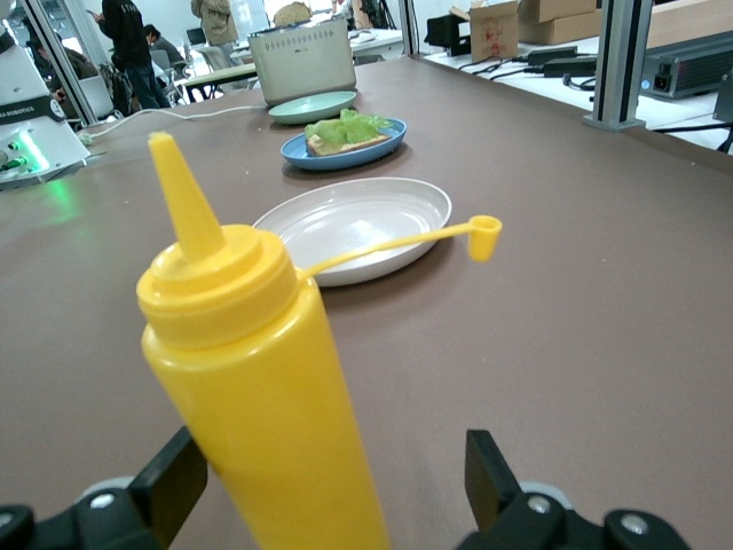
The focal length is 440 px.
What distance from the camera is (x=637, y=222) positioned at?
37.6 cm

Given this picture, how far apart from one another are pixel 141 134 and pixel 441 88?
2.586 feet

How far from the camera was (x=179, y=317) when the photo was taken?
0.093m

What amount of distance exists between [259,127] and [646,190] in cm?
80.0

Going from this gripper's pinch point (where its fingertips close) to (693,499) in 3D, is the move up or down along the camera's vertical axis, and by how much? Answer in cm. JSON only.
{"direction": "down", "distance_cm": 3.2}

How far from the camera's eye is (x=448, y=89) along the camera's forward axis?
3.229 feet

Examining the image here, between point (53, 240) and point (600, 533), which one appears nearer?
point (600, 533)

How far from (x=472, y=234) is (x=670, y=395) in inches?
6.78

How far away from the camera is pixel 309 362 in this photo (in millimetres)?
109

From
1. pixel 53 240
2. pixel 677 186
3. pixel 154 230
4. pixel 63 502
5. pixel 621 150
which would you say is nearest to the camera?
pixel 63 502

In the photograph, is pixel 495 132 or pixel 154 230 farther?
pixel 495 132

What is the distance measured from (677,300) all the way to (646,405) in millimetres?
98

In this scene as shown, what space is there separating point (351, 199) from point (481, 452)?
0.393 m

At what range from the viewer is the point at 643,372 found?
0.792ft

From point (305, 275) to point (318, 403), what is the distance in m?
0.034

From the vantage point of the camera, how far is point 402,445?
230mm

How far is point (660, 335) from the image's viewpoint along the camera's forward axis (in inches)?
10.32

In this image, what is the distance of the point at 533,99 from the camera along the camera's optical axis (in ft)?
2.587

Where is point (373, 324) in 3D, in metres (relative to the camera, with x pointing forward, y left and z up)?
(0.319, -0.003, -0.034)

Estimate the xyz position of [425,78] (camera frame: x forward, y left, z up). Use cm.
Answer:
(114.6, -14.5, 51.5)

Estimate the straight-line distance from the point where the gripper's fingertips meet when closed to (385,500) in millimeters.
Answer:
64

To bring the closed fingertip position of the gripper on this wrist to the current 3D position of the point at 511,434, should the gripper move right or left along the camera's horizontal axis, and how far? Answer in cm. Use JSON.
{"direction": "right", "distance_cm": 8.3}

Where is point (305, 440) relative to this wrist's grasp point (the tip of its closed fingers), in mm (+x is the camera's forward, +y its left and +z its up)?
(-47, 6, 17)

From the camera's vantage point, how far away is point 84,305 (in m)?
0.421

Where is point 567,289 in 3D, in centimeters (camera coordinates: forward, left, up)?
(31.5, -14.1, -0.9)

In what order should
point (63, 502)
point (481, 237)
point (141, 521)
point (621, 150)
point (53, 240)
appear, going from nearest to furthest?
1. point (141, 521)
2. point (481, 237)
3. point (63, 502)
4. point (621, 150)
5. point (53, 240)
